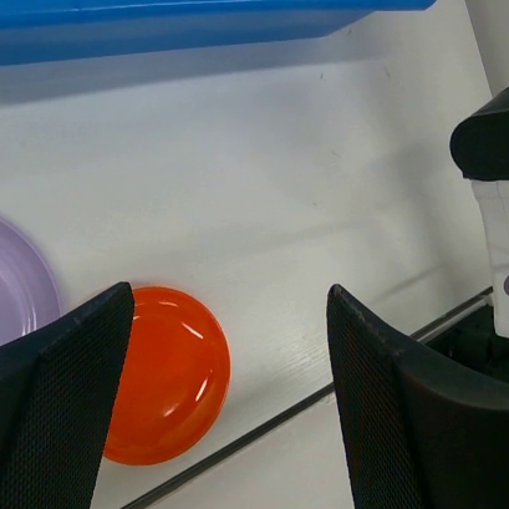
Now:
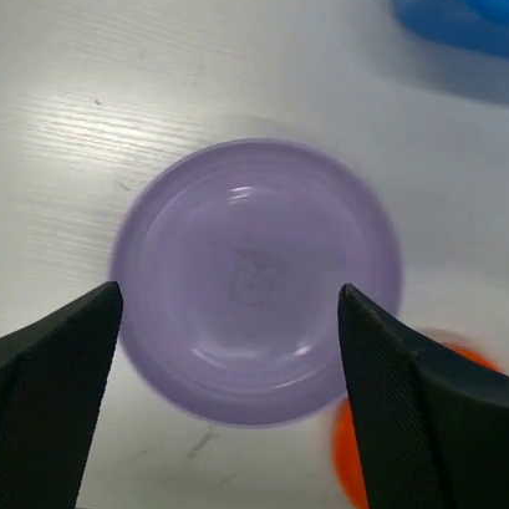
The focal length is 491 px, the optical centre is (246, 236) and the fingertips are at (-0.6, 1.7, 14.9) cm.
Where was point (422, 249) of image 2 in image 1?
[51, 227]
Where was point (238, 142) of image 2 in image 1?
out of view
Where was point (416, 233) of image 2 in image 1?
[41, 218]
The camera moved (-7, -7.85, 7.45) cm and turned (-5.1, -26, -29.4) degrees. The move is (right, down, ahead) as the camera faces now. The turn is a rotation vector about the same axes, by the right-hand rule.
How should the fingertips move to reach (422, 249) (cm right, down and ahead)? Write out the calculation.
Same point in image 1: (51, 227)
Lens distortion: small
With the camera's turn undone = (51, 227) rotated by (5.1, 26, 29.4) degrees = (312, 151)
Parallax in x = 312 - 422 = -110 px
Pixels from centre = 312 - 246 = 66 px
Depth = (focal length * move right - pixels from centre * move ahead) / parallax = (491 * (-7) - 66 * 7.45) / (-110) = (-3437 - 491.7) / (-110) = -3928.7 / (-110) = 35.7 cm
Right of the camera = (x - centre x) * depth / focal length = (422 - 246) * 35.7 / 491 = 12.8 cm
Down from the camera = (y - centre y) * depth / focal length = (249 - 236) * 35.7 / 491 = 0.9 cm
Offset = (right, down, depth) - fingertips = (12.8, 0.9, 35.7) - (-0.6, 1.7, 14.9) = (13.4, -0.8, 20.8) cm
Between the fingers? no
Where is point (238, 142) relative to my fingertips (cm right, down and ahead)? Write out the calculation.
Same point in image 1: out of view, so can't triangulate
Estimated depth ≈ 32.0 cm
Right of the camera = (x - centre x) * depth / focal length = (238 - 246) * 32.0 / 491 = -0.5 cm
Down from the camera = (y - centre y) * depth / focal length = (142 - 236) * 32.0 / 491 = -6.1 cm
Offset = (right, down, depth) - fingertips = (-0.5, -6.1, 32.0) - (-0.6, 1.7, 14.9) = (0.1, -7.8, 17.1) cm
Between the fingers? no
